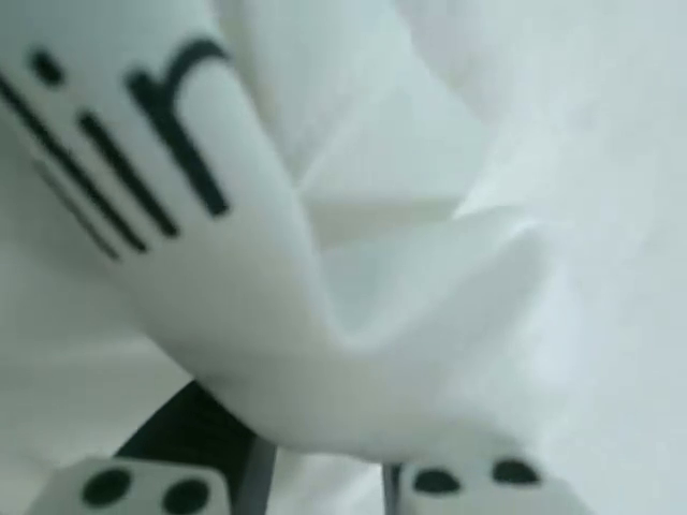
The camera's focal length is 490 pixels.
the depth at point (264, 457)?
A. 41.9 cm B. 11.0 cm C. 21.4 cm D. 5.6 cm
B.
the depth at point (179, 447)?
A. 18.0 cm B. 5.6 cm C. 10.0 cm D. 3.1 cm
C.
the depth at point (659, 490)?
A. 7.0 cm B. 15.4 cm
B.
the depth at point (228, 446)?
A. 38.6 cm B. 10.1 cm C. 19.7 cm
B.
